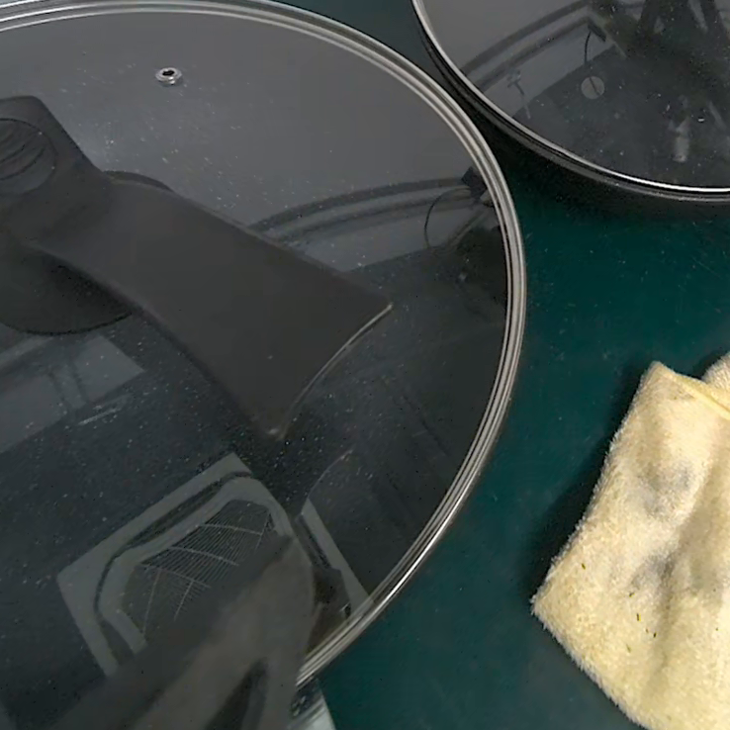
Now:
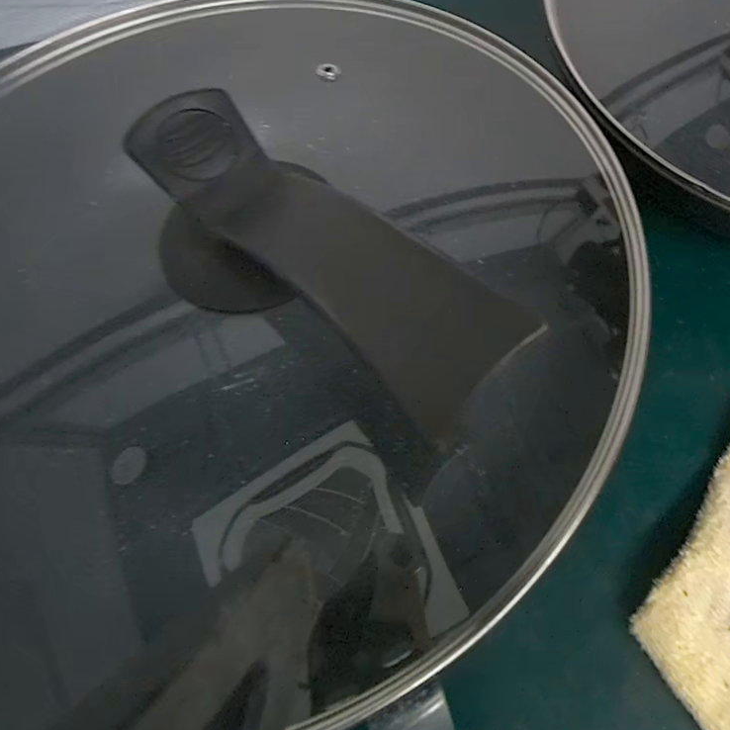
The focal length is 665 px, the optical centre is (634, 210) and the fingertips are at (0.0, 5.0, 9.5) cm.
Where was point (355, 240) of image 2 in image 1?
[190, 241]
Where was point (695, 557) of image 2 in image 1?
[592, 529]
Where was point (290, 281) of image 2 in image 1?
[114, 289]
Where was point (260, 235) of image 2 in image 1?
[81, 246]
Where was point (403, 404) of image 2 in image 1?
[239, 401]
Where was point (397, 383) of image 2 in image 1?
[230, 380]
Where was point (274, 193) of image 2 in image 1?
[101, 202]
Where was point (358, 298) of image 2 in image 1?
[188, 297]
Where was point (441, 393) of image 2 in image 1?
[282, 386]
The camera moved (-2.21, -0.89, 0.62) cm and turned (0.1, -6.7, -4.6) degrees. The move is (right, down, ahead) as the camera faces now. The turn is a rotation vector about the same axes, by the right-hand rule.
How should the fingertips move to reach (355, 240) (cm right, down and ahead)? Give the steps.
In image 1: (190, 241)
Lens distortion: small
Corrected for the turn = (190, 241) rotated by (-0.1, 6.7, 4.6) degrees = (294, 210)
Disparity in x = 294 - 355 = -61 px
Pixels from centre = 294 - 634 = -340 px
Depth = (focal length * move right - pixels from centre * move ahead) / disparity = (665 * (-2.21) - (-340) * 0.62) / (-61) = (-1469.65 - (-210.8)) / (-61) = -1258.85 / (-61) = 20.6 cm
Right of the camera = (x - centre x) * depth / focal length = (355 - 634) * 20.6 / 665 = -8.6 cm
Down from the camera = (y - centre y) * depth / focal length = (240 - 210) * 20.6 / 665 = 0.9 cm
From the fingertips = (right, down, depth) - fingertips = (-8.6, 0.9, 20.6) - (0.0, 5.0, 9.5) = (-8.6, -4.1, 11.1) cm
Is that point where the fingertips would close? no
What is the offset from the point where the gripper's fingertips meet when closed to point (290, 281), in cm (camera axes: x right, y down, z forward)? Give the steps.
In image 1: (114, 289)
Lens distortion: small
Corrected for the turn = (114, 289) rotated by (-0.1, 6.7, 4.6) degrees = (225, 248)
Disparity in x = 225 - 290 = -65 px
Pixels from centre = 225 - 634 = -409 px
Depth = (focal length * move right - pixels from centre * move ahead) / disparity = (665 * (-2.21) - (-409) * 0.62) / (-65) = (-1469.65 - (-253.58)) / (-65) = -1216.07 / (-65) = 18.7 cm
Right of the camera = (x - centre x) * depth / focal length = (290 - 634) * 18.7 / 665 = -9.7 cm
Down from the camera = (y - centre y) * depth / focal length = (281 - 210) * 18.7 / 665 = 2.0 cm
From the fingertips = (right, down, depth) - fingertips = (-9.7, 2.0, 18.7) - (0.0, 5.0, 9.5) = (-9.7, -3.0, 9.2) cm
Is that point where the fingertips would close? no
